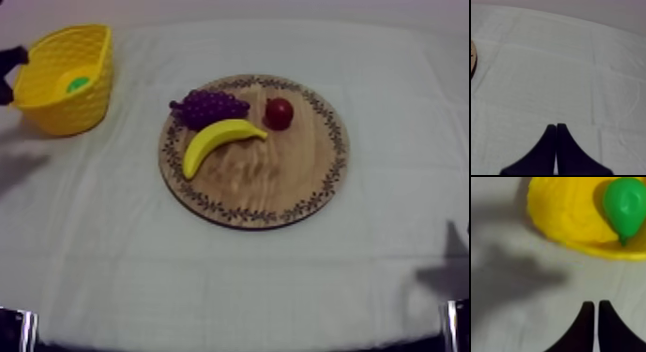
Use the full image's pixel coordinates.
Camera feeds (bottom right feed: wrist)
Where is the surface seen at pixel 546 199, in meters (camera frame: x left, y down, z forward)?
(0.015, -0.079, 0.264)

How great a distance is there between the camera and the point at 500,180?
1.126ft

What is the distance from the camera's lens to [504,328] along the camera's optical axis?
1.075 feet

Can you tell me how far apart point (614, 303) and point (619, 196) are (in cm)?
15.9

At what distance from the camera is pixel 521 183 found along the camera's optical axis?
1.121 feet

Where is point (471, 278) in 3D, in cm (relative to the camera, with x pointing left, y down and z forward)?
(14.0, 2.2, 33.5)

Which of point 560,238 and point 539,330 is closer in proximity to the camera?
point 560,238

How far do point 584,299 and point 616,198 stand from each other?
15.4 cm

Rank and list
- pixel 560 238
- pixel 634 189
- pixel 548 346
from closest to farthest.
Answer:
pixel 560 238 → pixel 634 189 → pixel 548 346

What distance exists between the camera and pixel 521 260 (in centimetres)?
33.5

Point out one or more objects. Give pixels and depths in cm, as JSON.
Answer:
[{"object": "pear", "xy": [626, 204], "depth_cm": 28.5}]

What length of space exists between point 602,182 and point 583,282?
16.2 centimetres

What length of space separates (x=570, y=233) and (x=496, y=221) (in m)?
0.121

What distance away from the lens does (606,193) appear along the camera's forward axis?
302 millimetres

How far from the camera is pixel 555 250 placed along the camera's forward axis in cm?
33.4

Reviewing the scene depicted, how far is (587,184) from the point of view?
1.097 feet

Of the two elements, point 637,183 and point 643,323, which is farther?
point 643,323

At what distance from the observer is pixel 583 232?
0.327 meters
